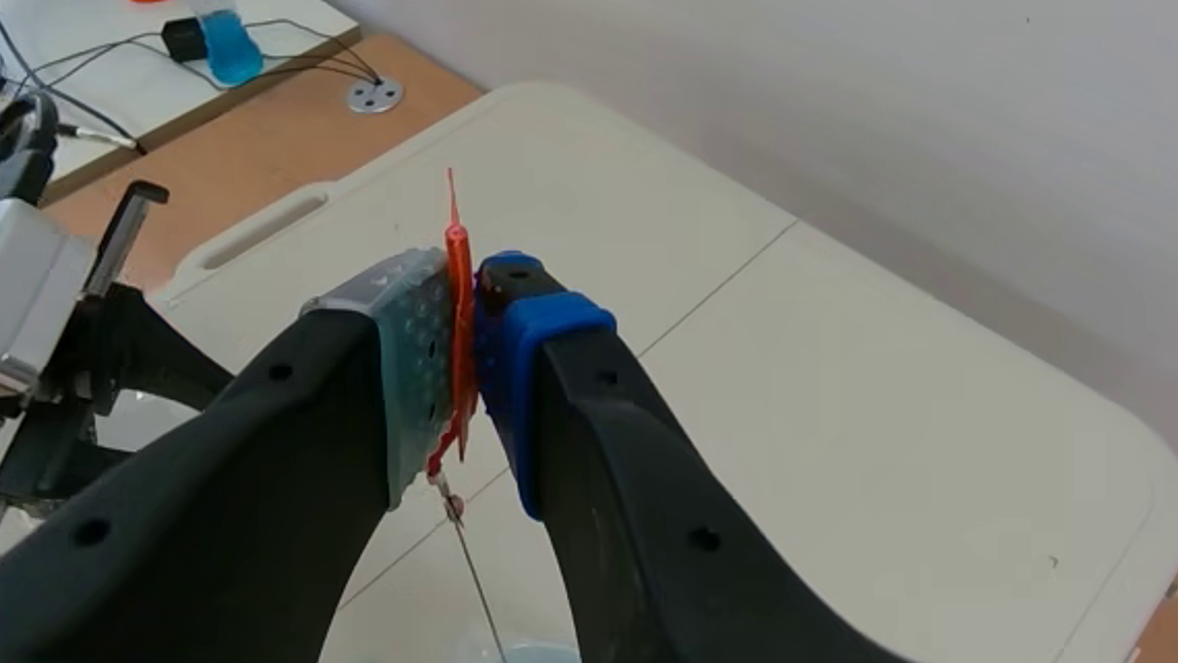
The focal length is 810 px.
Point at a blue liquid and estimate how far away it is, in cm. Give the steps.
Location: (232, 54)
Edge pixels: (219, 11), (242, 81)
Span in the image = √((242 - 219)² + (81 - 11)²) = 74 px
True span ≈ 9.4 cm
Depth = focal length · true span / span in the image = 810 · 9.4 / 74 = 102.9 cm
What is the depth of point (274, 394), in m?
0.085
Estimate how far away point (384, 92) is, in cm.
106.6
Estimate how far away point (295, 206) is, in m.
0.614
